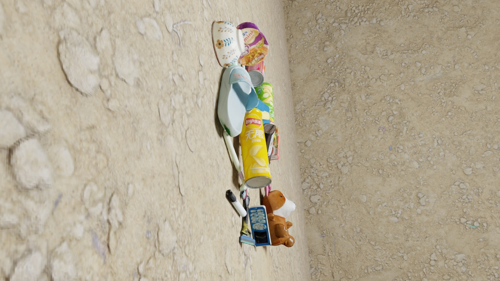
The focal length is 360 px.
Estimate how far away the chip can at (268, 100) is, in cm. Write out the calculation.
Edge pixels: (261, 84), (274, 124)
Real size across the line of sight ≈ 14.8 cm
Size in the image = √((274 - 261)² + (124 - 84)²) = 42 px
Depth = focal length × real size / size in the image = 360 × 14.8 / 42 = 126.9 cm
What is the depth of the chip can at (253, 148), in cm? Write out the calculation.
Edge pixels: (249, 111), (258, 188)
Real size across the line of sight ≈ 20.6 cm
Size in the image = √((258 - 249)² + (188 - 111)²) = 78 px
Depth = focal length × real size / size in the image = 360 × 20.6 / 78 = 95.1 cm
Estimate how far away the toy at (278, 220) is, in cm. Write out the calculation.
Edge pixels: (278, 190), (276, 245)
Real size across the line of sight ≈ 18.4 cm
Size in the image = √((278 - 276)² + (245 - 190)²) = 55 px
Depth = focal length × real size / size in the image = 360 × 18.4 / 55 = 120.4 cm
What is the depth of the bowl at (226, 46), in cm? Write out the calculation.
Edge pixels: (226, 21), (226, 67)
Real size across the line of sight ≈ 11.5 cm
Size in the image = 67 - 21 = 46 px
Depth = focal length × real size / size in the image = 360 × 11.5 / 46 = 90.0 cm
